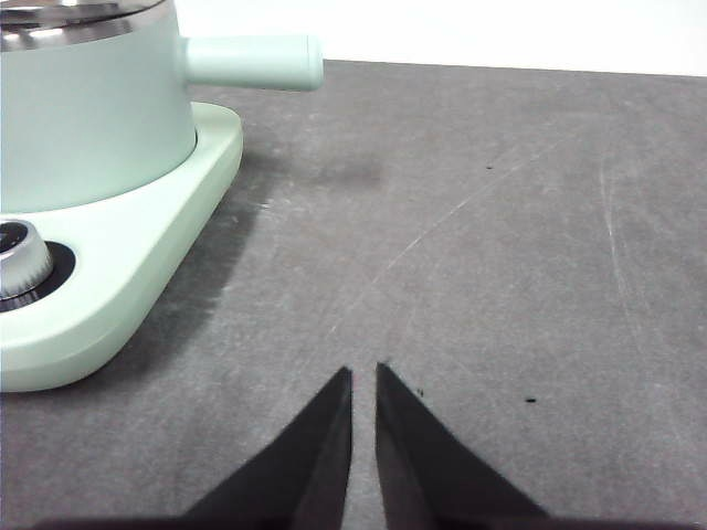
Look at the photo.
Operator: How much distance separates the camera from the surface at (323, 145)?
Robot: Approximately 0.466 meters
Operator: Give me the depth of the surface at (636, 69).
Robot: Approximately 0.650 meters
Operator: Say whether the surface at (172, 179) sits closer to the lens than the surface at (410, 162) does. Return a boolean.
Robot: True
Operator: distance from camera to the surface at (101, 88)?
Robot: Approximately 0.246 meters
Operator: Which is the more distant of the surface at (264, 146) and the surface at (209, 314)?
Robot: The surface at (264, 146)
